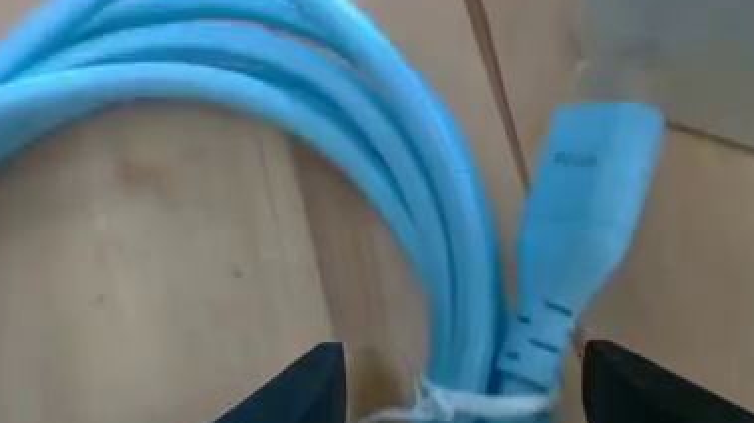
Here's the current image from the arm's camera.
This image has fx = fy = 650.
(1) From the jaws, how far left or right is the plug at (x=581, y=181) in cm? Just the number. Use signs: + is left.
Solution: -1.5
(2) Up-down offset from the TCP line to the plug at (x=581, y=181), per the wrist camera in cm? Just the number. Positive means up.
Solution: +3.2
